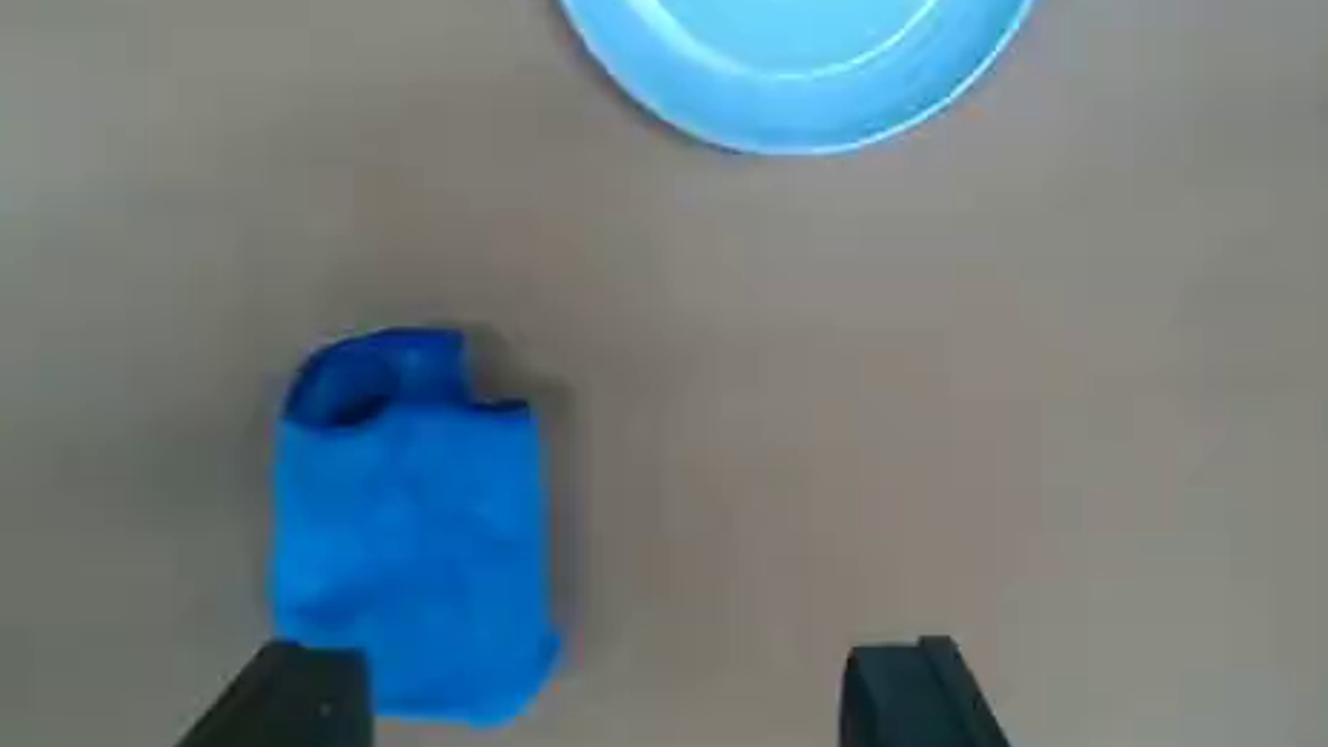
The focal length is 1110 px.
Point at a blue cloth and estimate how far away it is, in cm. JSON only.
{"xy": [410, 539], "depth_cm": 46.2}
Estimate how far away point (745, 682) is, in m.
0.529
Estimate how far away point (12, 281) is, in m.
0.457
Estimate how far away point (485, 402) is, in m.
0.467
